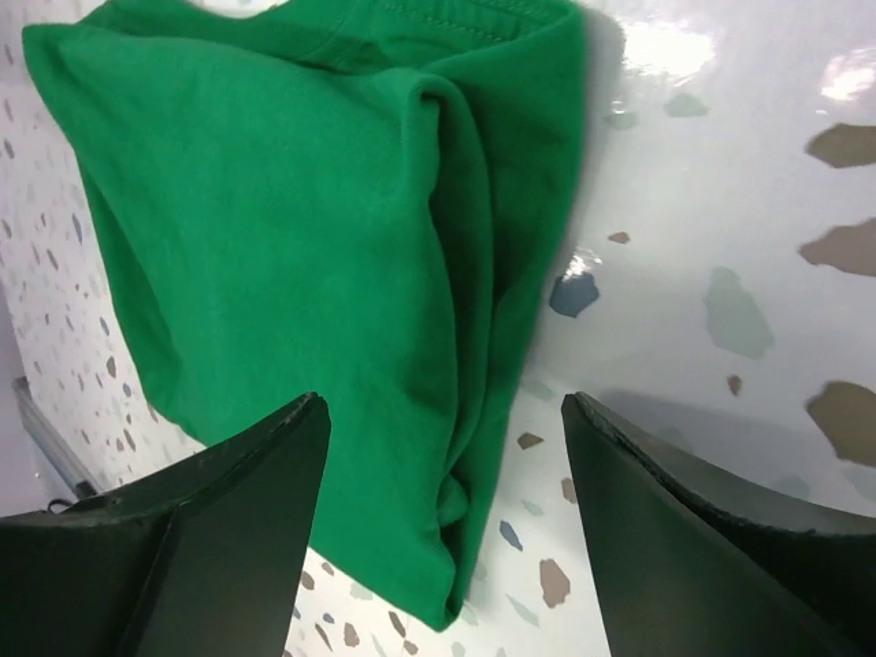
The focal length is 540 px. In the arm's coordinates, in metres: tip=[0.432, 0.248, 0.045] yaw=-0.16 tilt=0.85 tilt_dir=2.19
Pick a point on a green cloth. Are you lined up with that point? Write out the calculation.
Green cloth: at (330, 184)
Where the gripper would land if lowered vertically: (457, 394)
Offset right in the picture ≈ -0.029 m
Offset up in the picture ≈ 0.058 m
Picture right, in the arm's axes = (cos(yaw), sin(yaw)) = (cos(-0.16), sin(-0.16)) = (0.987, -0.159)
Picture up, in the arm's axes = (-sin(yaw), cos(yaw)) = (0.159, 0.987)
Move = offset right · picture right + offset up · picture up = -0.029 · (0.987, -0.159) + 0.058 · (0.159, 0.987) = (-0.019, 0.062) m
Goal = tip + move = (0.432, 0.248) + (-0.019, 0.062) = (0.413, 0.310) m
Length of the move = √((-0.019)² + 0.062²) = 0.065 m
Lined up (within 0.02 m)? 0.065 ≥ 0.02, so no
